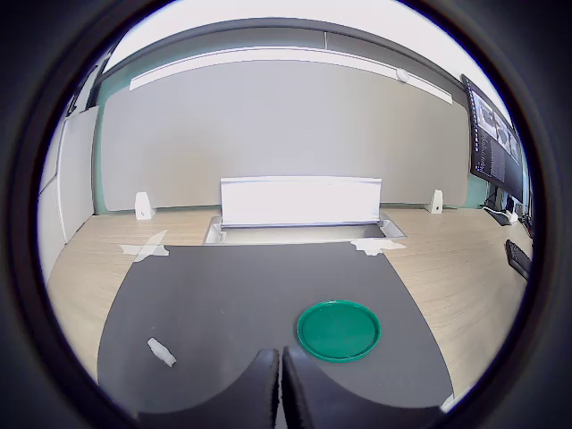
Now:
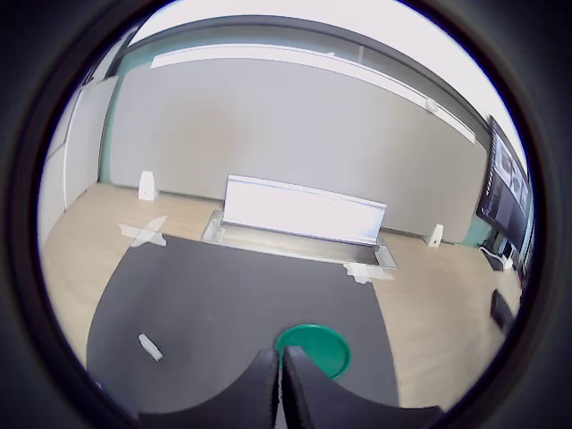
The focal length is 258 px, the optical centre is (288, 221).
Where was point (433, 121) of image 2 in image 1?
[409, 90]
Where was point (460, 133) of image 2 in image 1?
[437, 96]
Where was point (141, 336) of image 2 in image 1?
[150, 341]
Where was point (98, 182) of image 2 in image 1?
[95, 214]
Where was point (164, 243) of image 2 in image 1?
[166, 253]
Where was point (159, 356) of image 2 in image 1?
[172, 360]
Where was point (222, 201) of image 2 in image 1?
[218, 206]
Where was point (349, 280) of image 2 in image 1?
[360, 254]
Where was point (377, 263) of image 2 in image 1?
[384, 235]
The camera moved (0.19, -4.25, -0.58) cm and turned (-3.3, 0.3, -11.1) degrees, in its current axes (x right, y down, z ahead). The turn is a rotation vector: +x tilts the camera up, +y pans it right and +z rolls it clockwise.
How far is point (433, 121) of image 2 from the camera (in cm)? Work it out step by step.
Match in image 1: (409, 90)
Lens distortion: too large to triangulate
Estimated depth ≈ 39.5 cm
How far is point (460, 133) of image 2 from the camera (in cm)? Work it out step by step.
Match in image 1: (437, 96)
Lens distortion: too large to triangulate
Estimated depth ≈ 39.9 cm
